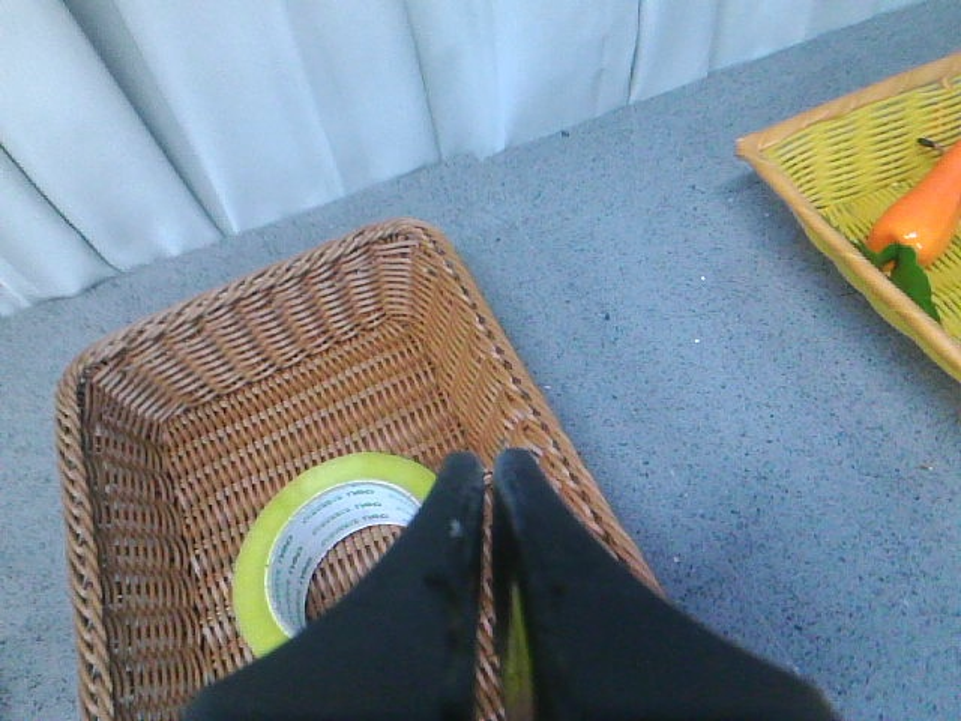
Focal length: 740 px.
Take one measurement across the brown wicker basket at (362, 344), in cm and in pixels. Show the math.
Real size ≈ 24.3 cm
Opposite edges: (68, 528), (542, 398)
Apparent size = sqrt((542 - 68)^2 + (528 - 398)^2) = 492 px
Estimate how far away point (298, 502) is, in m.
0.363
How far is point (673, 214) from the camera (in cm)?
53.2
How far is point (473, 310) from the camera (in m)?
0.414
